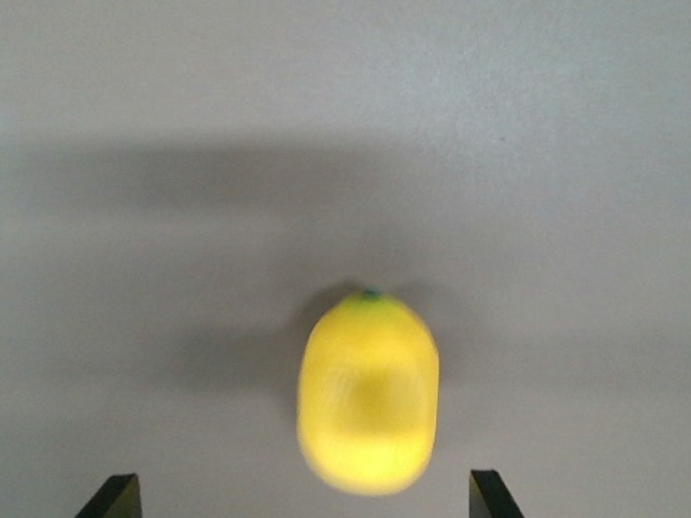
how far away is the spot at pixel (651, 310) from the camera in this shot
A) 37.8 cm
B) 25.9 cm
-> B) 25.9 cm
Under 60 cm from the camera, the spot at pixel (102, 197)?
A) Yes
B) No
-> A) Yes
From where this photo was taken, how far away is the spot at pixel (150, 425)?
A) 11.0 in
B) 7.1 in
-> A) 11.0 in
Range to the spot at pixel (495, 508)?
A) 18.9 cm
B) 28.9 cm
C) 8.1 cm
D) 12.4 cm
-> D) 12.4 cm
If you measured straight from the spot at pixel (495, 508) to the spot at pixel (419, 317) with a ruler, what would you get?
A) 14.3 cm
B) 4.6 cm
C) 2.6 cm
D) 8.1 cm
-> A) 14.3 cm
